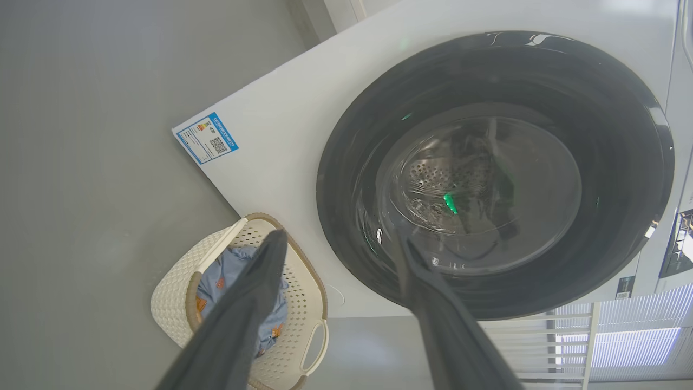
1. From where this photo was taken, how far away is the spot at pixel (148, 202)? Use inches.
Around 17.1 in.
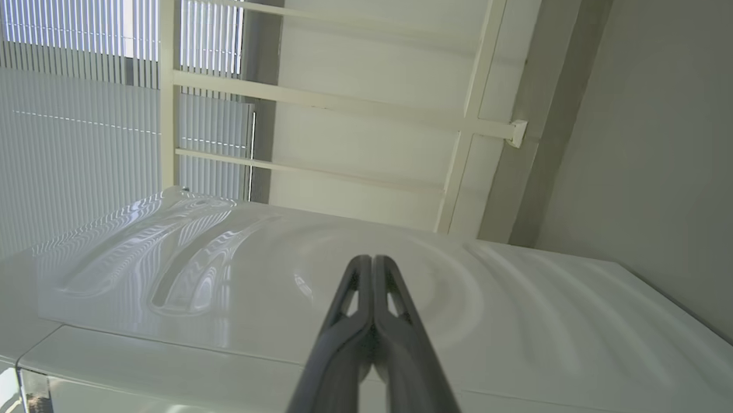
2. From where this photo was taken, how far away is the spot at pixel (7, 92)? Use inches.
Around 41.7 in.
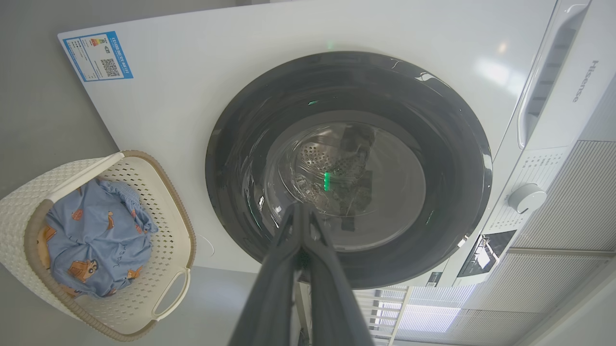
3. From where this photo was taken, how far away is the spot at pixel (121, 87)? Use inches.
Around 14.9 in.
